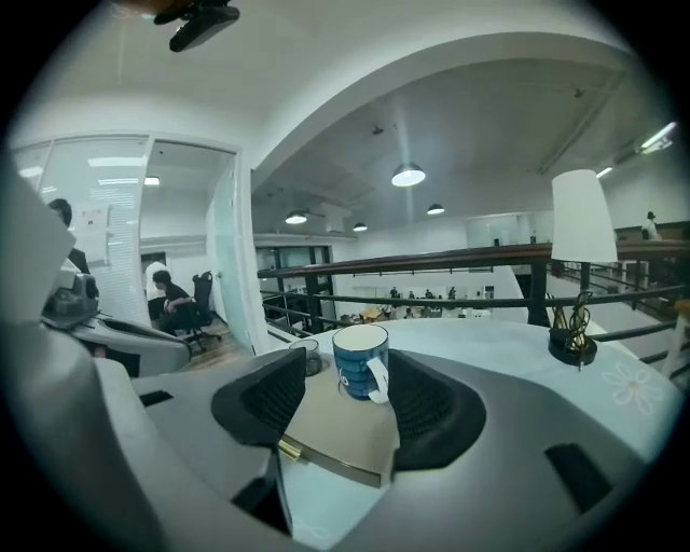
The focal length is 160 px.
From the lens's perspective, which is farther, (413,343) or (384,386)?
(413,343)

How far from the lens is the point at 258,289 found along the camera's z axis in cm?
156.1

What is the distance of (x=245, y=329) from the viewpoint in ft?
5.057

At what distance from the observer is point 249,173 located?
4.791 feet

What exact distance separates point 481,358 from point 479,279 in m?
5.741

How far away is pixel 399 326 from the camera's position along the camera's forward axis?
528 mm

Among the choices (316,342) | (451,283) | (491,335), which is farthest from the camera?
(451,283)

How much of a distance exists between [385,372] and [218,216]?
246.7 centimetres

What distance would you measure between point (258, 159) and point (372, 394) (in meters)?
2.121

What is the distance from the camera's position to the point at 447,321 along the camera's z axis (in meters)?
0.488

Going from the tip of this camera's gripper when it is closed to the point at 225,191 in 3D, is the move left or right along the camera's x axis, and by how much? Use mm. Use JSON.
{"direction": "left", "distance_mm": 1372}

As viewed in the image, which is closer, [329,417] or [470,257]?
[329,417]

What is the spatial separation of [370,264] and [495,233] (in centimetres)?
615.4

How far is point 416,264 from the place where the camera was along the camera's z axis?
71.6 centimetres

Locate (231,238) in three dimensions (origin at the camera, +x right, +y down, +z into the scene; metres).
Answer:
(-1.187, -0.356, 1.472)

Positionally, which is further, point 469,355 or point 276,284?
point 276,284

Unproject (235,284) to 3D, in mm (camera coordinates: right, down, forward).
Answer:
(-1157, 115, 1524)

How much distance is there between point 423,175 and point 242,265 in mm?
2571

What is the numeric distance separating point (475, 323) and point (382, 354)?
44.7 centimetres

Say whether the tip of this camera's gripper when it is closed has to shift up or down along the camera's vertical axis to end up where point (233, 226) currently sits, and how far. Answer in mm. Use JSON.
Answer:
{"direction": "up", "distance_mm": 513}

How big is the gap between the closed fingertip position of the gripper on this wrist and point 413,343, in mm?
383

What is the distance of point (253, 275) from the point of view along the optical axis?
1529mm

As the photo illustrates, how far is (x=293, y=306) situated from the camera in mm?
5606

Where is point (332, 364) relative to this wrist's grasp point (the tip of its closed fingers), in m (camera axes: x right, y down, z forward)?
(-0.018, 0.120, 0.177)

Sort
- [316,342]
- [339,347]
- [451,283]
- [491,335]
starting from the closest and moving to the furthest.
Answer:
[339,347] → [316,342] → [491,335] → [451,283]

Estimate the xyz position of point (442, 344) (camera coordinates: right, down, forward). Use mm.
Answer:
(253, 187, 371)

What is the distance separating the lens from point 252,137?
1.429 metres
